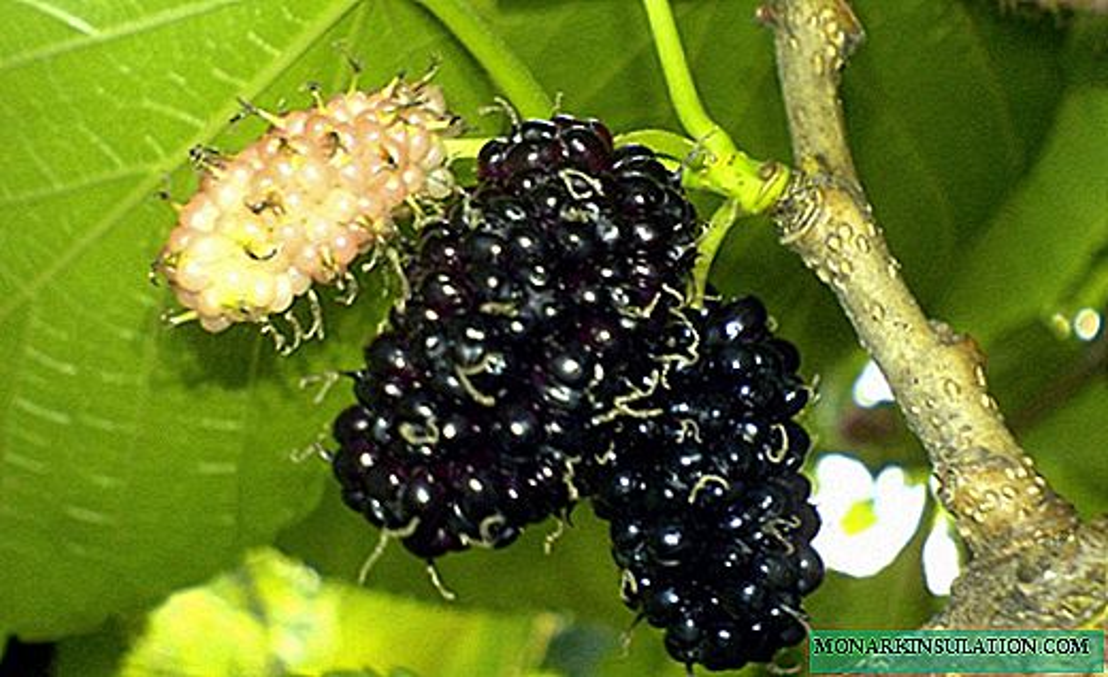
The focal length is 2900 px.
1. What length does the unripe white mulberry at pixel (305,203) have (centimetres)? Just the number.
2.0
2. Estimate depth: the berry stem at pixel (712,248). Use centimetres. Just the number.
17.2
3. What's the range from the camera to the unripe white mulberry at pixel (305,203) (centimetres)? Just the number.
17.2
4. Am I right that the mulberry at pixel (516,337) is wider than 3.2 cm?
nope
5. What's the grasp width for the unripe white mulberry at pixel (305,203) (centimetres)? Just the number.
0.9
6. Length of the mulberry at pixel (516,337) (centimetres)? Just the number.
2.5
